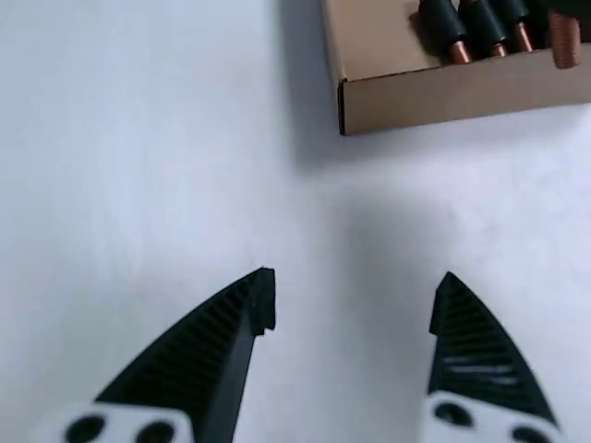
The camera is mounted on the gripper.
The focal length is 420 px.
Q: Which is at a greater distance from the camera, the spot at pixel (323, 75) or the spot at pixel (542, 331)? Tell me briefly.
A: The spot at pixel (323, 75), by depth.
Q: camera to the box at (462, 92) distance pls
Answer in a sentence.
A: It's roughly 225 mm from the lens.
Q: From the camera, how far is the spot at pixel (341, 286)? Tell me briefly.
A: Roughly 220 mm from the viewpoint.
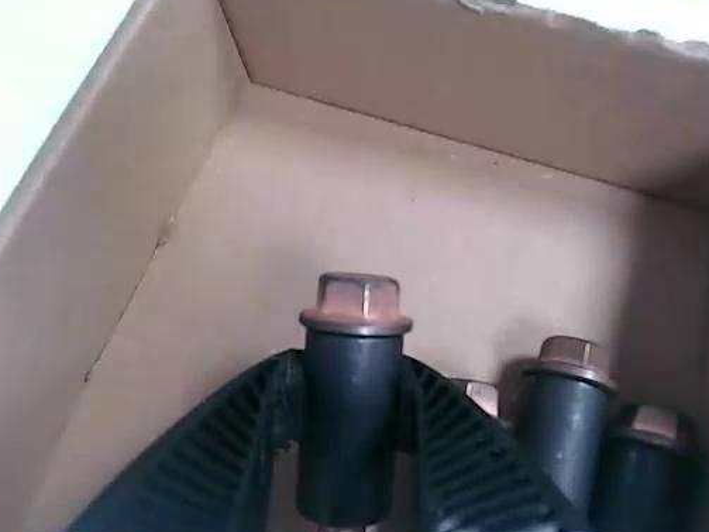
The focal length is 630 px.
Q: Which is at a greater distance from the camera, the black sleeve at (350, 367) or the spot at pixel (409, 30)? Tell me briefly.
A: The spot at pixel (409, 30), by depth.
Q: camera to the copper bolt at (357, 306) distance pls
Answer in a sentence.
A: It's roughly 124 mm from the lens.
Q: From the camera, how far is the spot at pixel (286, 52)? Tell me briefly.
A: Roughly 181 mm from the viewpoint.
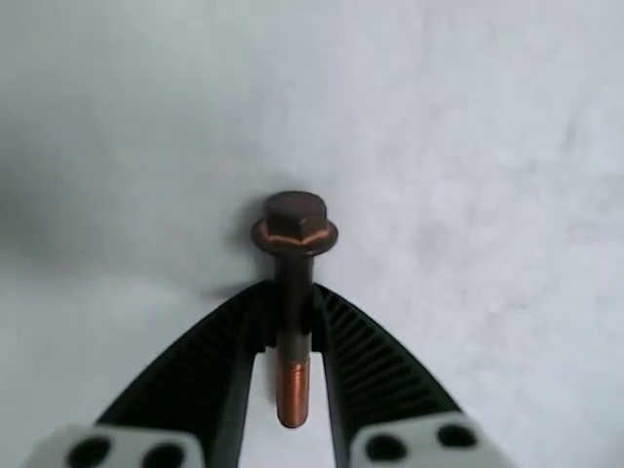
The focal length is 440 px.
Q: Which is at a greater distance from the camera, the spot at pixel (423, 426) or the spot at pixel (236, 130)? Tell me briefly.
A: The spot at pixel (236, 130), by depth.
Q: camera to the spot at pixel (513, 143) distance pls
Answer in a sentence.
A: It's roughly 107 mm from the lens.
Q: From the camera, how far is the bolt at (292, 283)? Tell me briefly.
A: Roughly 111 mm from the viewpoint.
